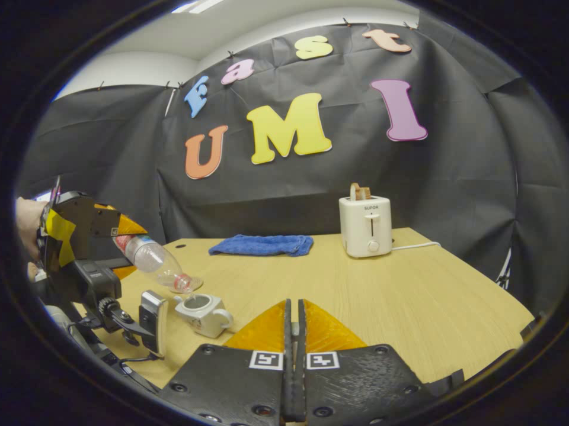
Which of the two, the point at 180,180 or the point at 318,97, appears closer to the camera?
the point at 318,97

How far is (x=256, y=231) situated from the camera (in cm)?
82.3

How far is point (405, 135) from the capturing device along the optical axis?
1.586 ft

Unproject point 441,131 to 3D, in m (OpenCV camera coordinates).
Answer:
(0.534, -0.334, 0.421)

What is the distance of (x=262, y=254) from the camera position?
22.53 inches

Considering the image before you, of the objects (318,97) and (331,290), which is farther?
(318,97)

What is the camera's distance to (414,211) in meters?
0.567

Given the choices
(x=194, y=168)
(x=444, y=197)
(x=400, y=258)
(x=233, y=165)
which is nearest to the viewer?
(x=400, y=258)

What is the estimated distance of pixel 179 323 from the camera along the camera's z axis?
22.7cm

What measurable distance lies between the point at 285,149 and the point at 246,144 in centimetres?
21.3

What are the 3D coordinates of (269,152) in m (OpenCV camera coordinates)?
(-0.067, -0.291, 0.768)

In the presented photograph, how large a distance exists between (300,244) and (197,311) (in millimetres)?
445

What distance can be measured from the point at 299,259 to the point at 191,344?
38.0cm

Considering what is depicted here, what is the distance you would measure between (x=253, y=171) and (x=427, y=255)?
0.739 metres

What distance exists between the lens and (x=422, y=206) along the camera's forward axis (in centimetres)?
53.9

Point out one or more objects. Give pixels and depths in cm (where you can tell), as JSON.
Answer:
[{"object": "bottle", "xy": [153, 260]}, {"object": "teapot", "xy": [204, 313], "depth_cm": 19.0}, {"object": "folded blue towel", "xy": [262, 244], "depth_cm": 63.6}, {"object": "white toaster", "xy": [365, 226], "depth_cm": 42.5}]

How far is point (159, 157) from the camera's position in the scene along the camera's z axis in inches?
40.72

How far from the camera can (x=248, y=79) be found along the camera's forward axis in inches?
30.88
